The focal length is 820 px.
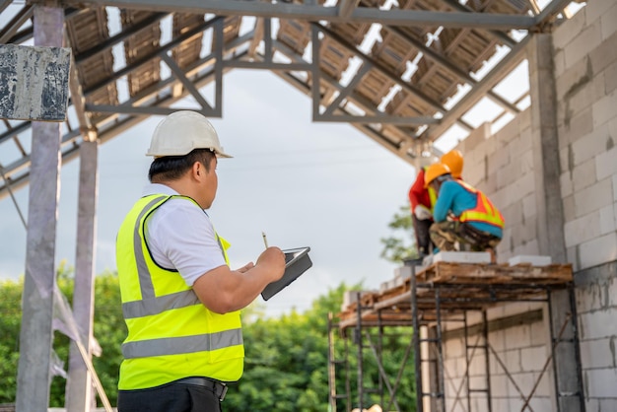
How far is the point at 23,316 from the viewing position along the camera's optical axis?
7.51 meters

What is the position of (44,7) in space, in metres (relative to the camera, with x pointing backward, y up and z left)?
(-8.12, 1.96, 2.60)

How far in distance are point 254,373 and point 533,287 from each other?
15.0 metres

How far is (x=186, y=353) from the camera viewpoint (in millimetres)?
2232

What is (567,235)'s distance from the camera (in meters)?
8.53

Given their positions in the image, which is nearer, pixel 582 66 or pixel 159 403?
pixel 159 403

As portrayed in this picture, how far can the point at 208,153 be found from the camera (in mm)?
2488

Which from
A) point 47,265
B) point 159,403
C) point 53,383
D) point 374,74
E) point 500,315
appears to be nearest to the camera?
point 159,403

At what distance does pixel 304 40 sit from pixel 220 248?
479 inches

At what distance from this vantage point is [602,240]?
781 cm

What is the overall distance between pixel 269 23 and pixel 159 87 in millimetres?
2443

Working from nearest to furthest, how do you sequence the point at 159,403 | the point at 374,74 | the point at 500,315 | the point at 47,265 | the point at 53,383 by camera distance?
the point at 159,403 → the point at 47,265 → the point at 500,315 → the point at 374,74 → the point at 53,383

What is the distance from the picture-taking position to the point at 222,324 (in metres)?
2.32

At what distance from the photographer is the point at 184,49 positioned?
44.5 ft

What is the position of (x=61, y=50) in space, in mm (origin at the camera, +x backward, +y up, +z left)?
(-2768, 522, 830)

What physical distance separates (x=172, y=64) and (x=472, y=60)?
435 cm

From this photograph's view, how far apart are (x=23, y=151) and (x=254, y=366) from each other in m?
12.0

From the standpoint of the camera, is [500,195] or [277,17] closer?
[277,17]

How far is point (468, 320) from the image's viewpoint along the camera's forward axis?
1134 centimetres

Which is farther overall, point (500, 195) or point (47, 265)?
point (500, 195)

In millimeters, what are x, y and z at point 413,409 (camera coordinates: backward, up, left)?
(-23219, -5742, -2961)

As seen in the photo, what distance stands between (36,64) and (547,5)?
23.9ft

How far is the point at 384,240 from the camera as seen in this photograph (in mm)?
32844
